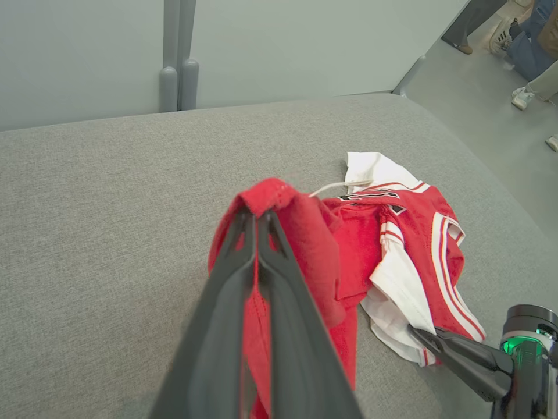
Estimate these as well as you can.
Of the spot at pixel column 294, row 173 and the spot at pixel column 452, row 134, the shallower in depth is the spot at pixel column 294, row 173.
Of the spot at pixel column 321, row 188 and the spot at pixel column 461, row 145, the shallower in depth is the spot at pixel column 321, row 188.
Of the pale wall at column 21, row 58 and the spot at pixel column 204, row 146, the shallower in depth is the spot at pixel column 204, row 146.
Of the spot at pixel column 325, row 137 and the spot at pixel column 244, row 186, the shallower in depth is the spot at pixel column 244, row 186.
